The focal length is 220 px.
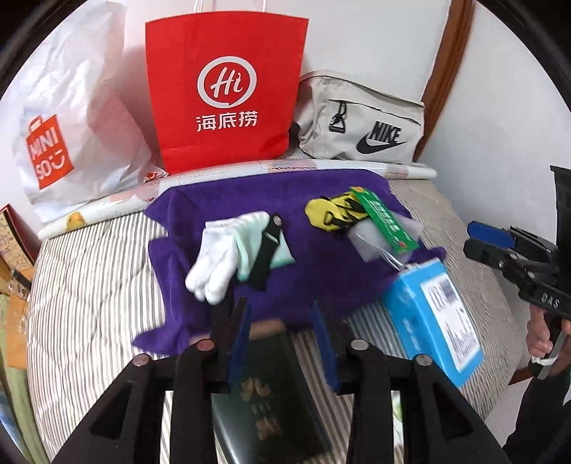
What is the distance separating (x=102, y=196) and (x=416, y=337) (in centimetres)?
46.0

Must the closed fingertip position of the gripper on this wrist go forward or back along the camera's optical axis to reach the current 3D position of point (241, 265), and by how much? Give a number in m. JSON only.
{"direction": "forward", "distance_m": 0.093}

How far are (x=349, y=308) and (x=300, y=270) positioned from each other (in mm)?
75

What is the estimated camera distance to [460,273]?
0.314m

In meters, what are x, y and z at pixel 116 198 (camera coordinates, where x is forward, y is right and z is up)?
(0.250, -0.243, 0.073)

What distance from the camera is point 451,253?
0.339 metres

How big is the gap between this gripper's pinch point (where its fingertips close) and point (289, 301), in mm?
110

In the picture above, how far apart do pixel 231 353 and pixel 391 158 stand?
0.487m

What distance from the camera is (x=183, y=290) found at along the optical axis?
0.197 m

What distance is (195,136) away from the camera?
0.297 m

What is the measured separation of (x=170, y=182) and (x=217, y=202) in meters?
0.078

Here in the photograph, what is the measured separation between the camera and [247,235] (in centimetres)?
23.1

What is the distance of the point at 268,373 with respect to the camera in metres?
0.142

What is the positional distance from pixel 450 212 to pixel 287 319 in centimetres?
50.6

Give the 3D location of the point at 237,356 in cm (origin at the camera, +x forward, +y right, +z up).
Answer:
(7.9, -1.8, -4.3)

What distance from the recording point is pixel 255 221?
24.2 cm

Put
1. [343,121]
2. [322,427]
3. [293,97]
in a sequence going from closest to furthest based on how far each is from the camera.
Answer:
1. [322,427]
2. [293,97]
3. [343,121]

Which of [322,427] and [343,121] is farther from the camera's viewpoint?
[343,121]

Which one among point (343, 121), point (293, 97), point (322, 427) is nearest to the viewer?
point (322, 427)

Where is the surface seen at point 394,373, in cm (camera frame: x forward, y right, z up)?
(6.0, 4.0, -4.4)

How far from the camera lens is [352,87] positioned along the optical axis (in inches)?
12.41

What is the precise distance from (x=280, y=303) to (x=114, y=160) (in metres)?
0.303

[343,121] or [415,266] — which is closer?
[415,266]

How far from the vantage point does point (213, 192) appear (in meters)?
0.288

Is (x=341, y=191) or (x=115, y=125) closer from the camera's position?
(x=115, y=125)

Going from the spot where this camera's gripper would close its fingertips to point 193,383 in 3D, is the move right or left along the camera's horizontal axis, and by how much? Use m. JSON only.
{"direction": "left", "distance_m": 0.028}

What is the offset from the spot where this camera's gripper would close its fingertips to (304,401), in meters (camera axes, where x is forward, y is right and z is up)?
(0.002, 0.017, -0.078)
